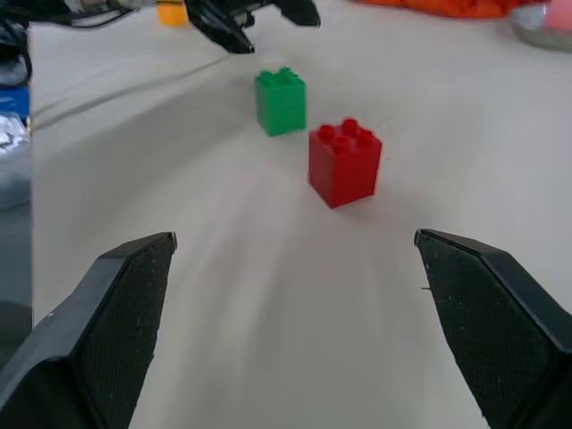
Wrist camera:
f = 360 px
### From this view, does the red cube at [346, 149] appear narrower than 2 cm?
No.

### From the red cube at [346, 149], in which camera directions and by how much does the green cube at [281, 91] lie? Left/right, up/down, forward/back please.
Left: 3.5 cm, up: 5.4 cm, forward: 6.6 cm.

### Is the width of the green cube at [281, 91] smaller than 7 cm?
Yes.

